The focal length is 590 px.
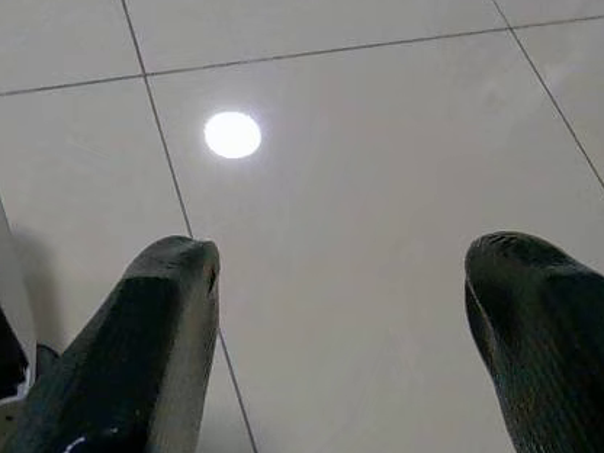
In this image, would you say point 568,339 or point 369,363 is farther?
point 369,363

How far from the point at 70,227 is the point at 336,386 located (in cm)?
32.5

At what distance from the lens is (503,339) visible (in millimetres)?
87

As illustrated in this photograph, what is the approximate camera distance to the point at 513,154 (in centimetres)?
81.6

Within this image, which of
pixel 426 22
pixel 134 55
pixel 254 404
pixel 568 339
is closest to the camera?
pixel 568 339

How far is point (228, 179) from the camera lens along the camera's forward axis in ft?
2.285

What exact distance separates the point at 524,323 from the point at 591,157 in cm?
86.5

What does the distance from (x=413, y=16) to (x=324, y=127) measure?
25.9 centimetres

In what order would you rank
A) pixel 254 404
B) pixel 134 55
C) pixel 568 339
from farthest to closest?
1. pixel 134 55
2. pixel 254 404
3. pixel 568 339

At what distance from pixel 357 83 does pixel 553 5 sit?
0.410m

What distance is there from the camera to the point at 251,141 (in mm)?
727

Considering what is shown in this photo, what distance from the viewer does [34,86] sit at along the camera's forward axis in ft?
2.255

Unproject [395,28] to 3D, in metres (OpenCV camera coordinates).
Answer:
(0.137, -0.292, 0.861)

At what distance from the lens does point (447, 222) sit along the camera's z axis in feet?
2.440

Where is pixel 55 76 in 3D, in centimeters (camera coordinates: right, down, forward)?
(-29.6, -18.1, 70.0)

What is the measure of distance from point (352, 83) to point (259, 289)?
32.9 centimetres

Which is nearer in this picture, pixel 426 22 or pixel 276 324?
pixel 276 324

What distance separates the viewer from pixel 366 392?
24.40 inches

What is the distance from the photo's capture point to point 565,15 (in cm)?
95.8

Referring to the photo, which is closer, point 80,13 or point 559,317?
point 559,317

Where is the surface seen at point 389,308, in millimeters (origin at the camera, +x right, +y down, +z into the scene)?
(98, 92, 669)

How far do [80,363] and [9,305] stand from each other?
0.368 meters

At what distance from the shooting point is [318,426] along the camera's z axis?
594 millimetres
